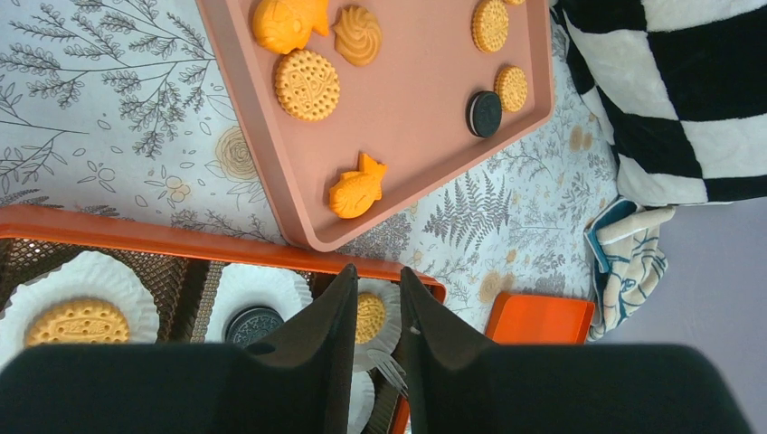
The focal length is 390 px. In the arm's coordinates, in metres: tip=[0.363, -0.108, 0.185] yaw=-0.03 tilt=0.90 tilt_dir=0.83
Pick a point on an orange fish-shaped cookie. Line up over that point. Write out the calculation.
Orange fish-shaped cookie: pixel (355, 192)
Spot straight below the gripper: (226, 202)
Error right in the picture: about 0.087 m
Error up in the picture: about 0.003 m
Picture right, in the arm's axes = (cos(yaw), sin(yaw)) = (cos(-0.03), sin(-0.03)) = (1.000, -0.030)
Picture up, in the arm's axes = (-sin(yaw), cos(yaw)) = (0.030, 1.000)
Move = error right * picture right + error up * picture up = 0.087 * (1.000, -0.030) + 0.003 * (0.030, 1.000) = (0.087, 0.000) m
New position = tip + move = (0.363, -0.108) + (0.087, 0.000) = (0.450, -0.108) m
Distance to move = sqrt(0.087^2 + 0.000^2) = 0.087 m
Lined up before moving (within 0.02 m)? 0.087 >= 0.02, so no
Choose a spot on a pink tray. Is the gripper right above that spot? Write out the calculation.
Pink tray: pixel (398, 117)
Spot straight below the gripper: (226, 202)
Error right in the picture: about 0.145 m
Error up in the picture: about 0.060 m
Picture right, in the arm's axes = (cos(yaw), sin(yaw)) = (cos(-0.03), sin(-0.03)) = (1.000, -0.030)
Picture up, in the arm's axes = (-sin(yaw), cos(yaw)) = (0.030, 1.000)
Move = error right * picture right + error up * picture up = 0.145 * (1.000, -0.030) + 0.060 * (0.030, 1.000) = (0.147, 0.056) m
New position = tip + move = (0.363, -0.108) + (0.147, 0.056) = (0.510, -0.052) m
Distance to move = sqrt(0.147^2 + 0.056^2) = 0.157 m
Lined up (within 0.02 m)? 0.157 >= 0.02, so no
